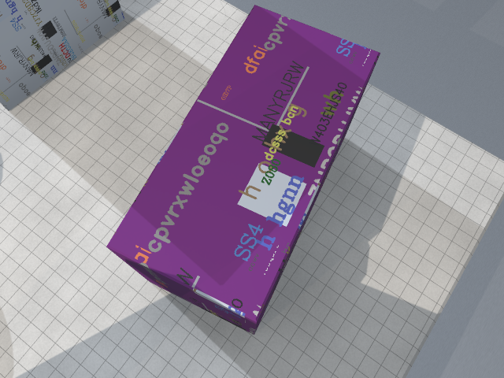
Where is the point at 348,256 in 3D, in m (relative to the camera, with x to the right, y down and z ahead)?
(0.051, 0.036, 0.237)

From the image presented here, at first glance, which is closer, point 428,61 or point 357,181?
point 357,181

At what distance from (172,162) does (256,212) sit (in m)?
0.04

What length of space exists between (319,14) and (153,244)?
56.56 inches

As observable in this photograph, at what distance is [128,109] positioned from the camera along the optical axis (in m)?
0.27

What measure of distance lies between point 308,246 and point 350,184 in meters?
0.04

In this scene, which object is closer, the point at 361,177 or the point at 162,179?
the point at 162,179

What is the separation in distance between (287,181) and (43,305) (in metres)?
0.15

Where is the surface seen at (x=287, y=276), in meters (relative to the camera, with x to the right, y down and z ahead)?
(0.018, 0.046, 0.233)

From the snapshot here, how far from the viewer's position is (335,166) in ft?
0.84

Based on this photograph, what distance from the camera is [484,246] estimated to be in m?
1.18

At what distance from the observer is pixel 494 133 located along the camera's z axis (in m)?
1.30

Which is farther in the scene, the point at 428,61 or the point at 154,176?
the point at 428,61

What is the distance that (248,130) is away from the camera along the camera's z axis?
176 mm

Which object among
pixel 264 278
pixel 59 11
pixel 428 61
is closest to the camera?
pixel 264 278

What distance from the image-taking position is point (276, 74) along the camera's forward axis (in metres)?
0.19

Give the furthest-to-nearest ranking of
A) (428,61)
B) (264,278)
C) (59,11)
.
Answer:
(428,61) → (59,11) → (264,278)

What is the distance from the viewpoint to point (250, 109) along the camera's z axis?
7.06 inches

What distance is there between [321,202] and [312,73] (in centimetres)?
8.4

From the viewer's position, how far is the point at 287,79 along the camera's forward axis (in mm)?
185

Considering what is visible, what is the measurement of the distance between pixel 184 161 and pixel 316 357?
11.9cm

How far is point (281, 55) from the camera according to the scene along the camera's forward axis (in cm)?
18.9

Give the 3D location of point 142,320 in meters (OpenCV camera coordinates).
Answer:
(-0.055, 0.066, 0.225)
